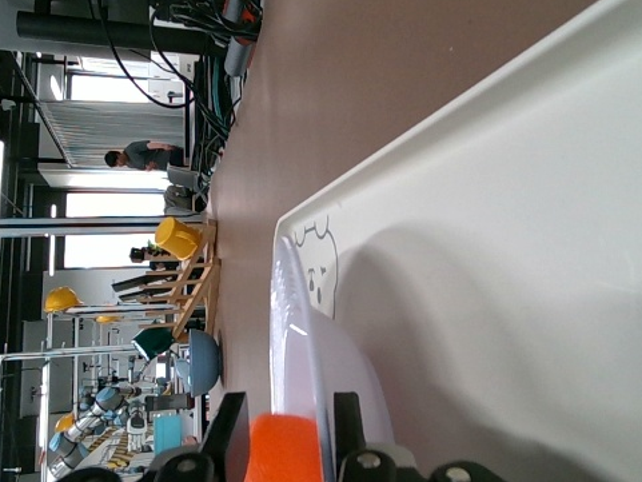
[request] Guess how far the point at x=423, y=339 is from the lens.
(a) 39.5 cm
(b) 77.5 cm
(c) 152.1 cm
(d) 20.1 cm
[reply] d
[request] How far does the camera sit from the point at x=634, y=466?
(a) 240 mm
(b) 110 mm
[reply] b
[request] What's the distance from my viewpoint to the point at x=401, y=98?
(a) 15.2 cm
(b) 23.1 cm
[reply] b
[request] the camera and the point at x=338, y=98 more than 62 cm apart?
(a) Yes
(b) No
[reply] b
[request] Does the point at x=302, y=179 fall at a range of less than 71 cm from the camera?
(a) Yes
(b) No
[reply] a
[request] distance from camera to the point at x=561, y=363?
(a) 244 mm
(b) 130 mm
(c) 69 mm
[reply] b
